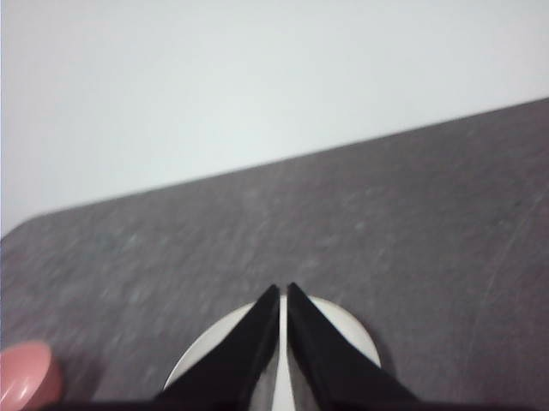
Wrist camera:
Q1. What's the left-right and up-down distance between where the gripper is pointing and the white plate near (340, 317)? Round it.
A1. Right 6 cm / down 17 cm.

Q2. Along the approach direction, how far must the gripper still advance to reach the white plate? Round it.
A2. 21 cm.

